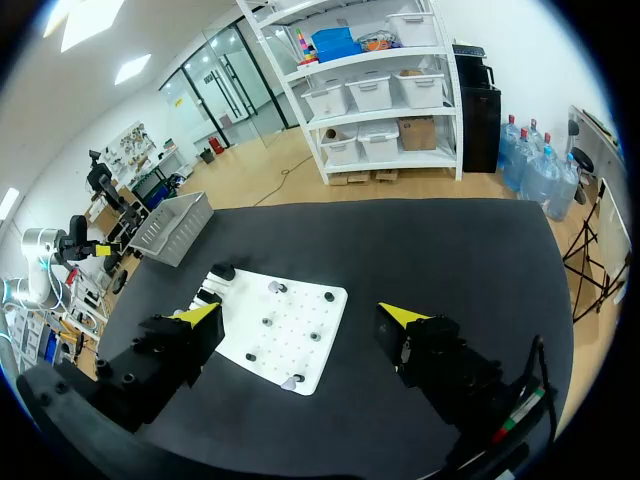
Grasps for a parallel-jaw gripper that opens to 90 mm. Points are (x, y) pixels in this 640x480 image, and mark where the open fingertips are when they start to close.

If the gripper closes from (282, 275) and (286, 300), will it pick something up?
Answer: Yes

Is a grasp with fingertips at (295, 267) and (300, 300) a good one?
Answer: No

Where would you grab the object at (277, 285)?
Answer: [[278, 279], [280, 299]]

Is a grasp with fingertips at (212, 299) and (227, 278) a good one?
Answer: No

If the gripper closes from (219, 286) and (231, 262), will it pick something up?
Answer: Yes

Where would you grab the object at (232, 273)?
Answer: [[219, 289], [231, 260]]

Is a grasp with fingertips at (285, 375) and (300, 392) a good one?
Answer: Yes

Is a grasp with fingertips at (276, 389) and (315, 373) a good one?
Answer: Yes

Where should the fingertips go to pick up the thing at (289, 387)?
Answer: [[280, 374], [308, 391]]

